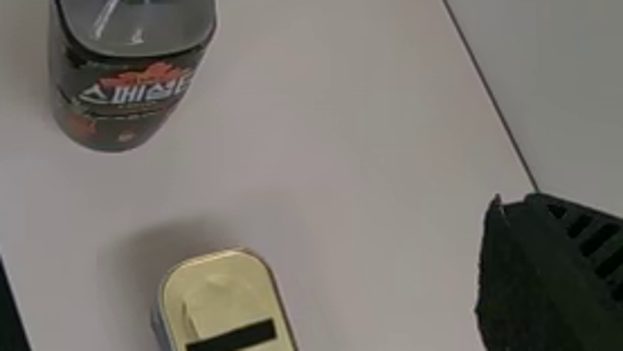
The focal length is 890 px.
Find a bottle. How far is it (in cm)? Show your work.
Position in the image: (133, 3)
Endpoints: (52, 15), (214, 15)
Size in pixels = 214 − 52 = 162 px
Real size ≈ 6.7 cm
Depth = focal length × real size ÷ size in pixels = 890 × 6.7 ÷ 162 = 36.8 cm
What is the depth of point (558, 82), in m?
0.492
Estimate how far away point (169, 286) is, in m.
0.406
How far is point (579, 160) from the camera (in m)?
0.493
